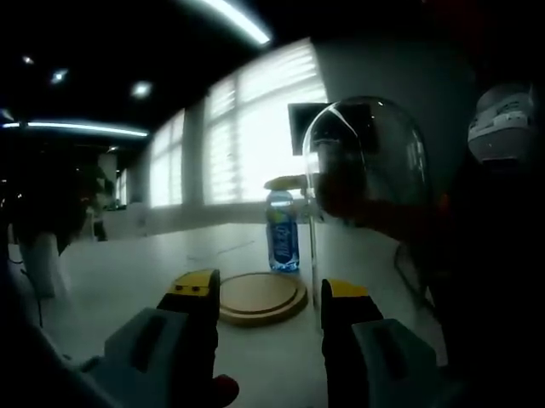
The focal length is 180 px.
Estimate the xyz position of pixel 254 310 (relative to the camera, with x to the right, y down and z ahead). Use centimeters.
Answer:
(-3.2, 15.7, 21.7)

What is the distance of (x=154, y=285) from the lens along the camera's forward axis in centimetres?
29.1

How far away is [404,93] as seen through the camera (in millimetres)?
1051

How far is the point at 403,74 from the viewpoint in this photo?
3.332 ft

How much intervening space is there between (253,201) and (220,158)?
31.74 inches

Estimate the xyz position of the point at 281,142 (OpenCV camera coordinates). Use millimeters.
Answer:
(48, -575, 1782)

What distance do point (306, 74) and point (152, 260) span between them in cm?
204.3

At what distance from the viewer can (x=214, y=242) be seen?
0.74 meters

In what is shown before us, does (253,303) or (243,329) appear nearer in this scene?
(243,329)

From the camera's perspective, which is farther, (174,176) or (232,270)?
(174,176)

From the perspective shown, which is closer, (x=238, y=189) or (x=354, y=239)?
(x=354, y=239)

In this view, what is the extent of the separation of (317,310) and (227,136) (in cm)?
234.7

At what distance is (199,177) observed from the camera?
2551 millimetres

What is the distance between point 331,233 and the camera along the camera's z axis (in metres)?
0.80

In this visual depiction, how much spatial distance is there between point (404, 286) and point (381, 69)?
5.840 ft

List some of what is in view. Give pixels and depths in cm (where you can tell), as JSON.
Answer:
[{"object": "clear glass dome cover", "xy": [366, 161]}, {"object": "Mizone bottle", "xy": [281, 239], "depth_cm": 39.4}]

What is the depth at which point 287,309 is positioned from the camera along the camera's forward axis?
8.66 inches

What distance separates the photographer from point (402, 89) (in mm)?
1054
